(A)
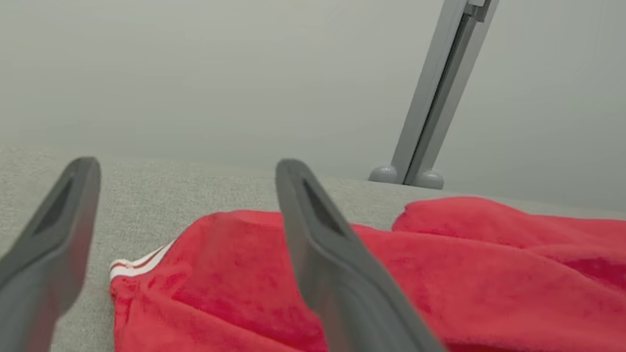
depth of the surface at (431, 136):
754mm
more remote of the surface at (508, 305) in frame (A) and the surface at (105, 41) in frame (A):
The surface at (105, 41) in frame (A)
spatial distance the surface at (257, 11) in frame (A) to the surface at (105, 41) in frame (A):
220mm
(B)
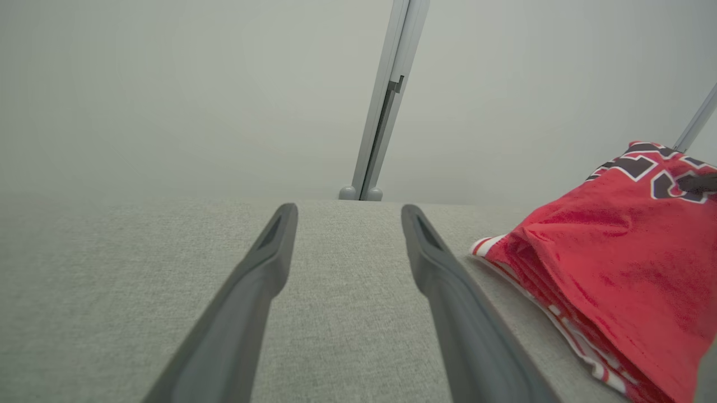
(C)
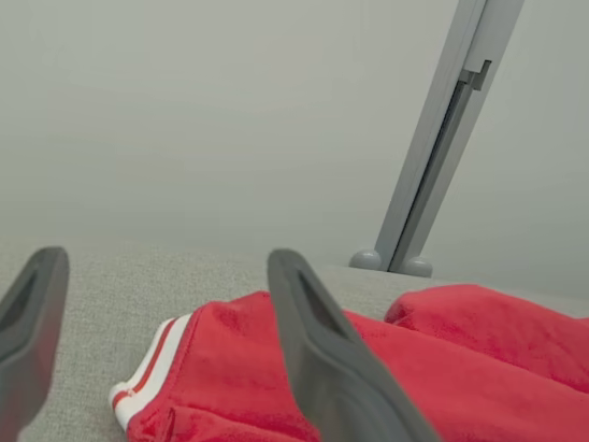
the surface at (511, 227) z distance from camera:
767mm
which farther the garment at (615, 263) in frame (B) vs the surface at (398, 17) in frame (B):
The surface at (398, 17) in frame (B)
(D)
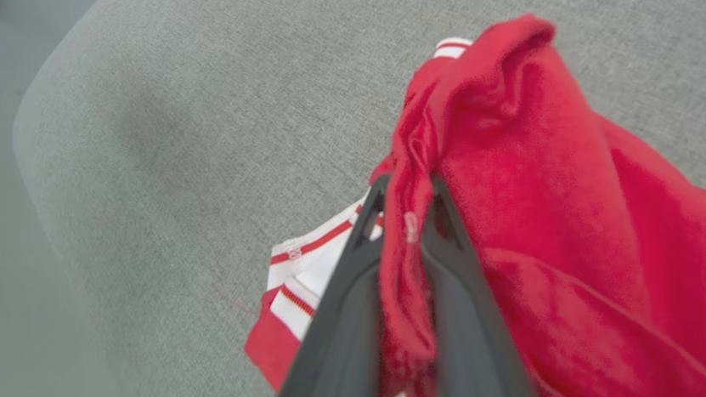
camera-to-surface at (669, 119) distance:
140mm
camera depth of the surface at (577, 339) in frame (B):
197mm
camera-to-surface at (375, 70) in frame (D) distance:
210mm
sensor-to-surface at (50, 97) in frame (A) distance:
636mm
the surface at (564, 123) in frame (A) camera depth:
760mm
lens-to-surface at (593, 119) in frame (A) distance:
760mm
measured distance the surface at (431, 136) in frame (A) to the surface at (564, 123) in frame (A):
185mm
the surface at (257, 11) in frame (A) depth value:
617mm
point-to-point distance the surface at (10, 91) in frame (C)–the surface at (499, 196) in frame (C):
638mm
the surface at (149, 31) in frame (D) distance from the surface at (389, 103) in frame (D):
219mm
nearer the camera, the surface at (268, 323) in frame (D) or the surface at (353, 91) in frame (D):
The surface at (268, 323) in frame (D)
